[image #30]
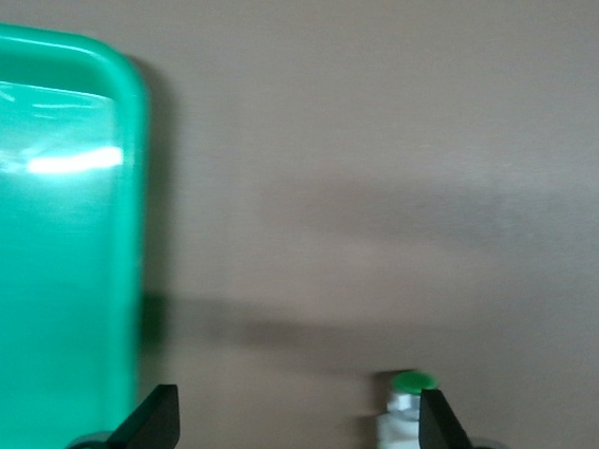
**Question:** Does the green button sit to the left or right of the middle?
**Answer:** right

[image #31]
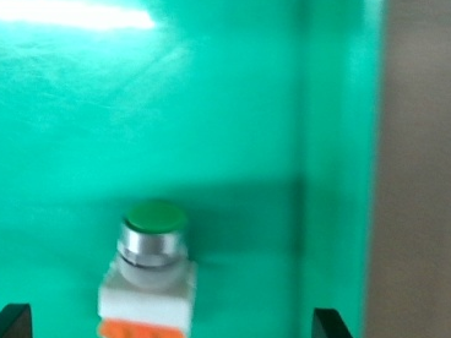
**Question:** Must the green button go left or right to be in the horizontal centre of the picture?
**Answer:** right

